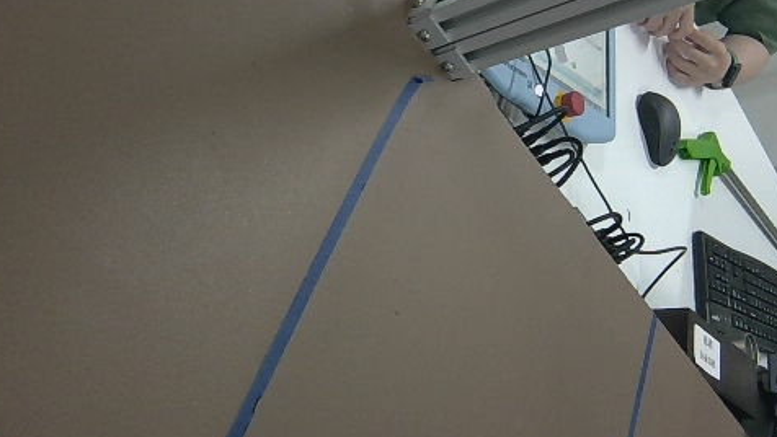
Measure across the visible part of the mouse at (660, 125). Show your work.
Actual size ≈ 10.1 cm
Edge pixels: (652, 92), (670, 160)
Size in pixels = √((670 − 652)² + (160 − 92)²) = 70 px
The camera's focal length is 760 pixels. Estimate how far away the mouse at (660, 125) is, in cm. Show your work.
Depth = focal length × actual size / size in pixels = 760 × 10.1 / 70 = 109.7 cm
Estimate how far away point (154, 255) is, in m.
0.388
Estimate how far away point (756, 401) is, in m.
1.041
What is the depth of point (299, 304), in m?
0.450
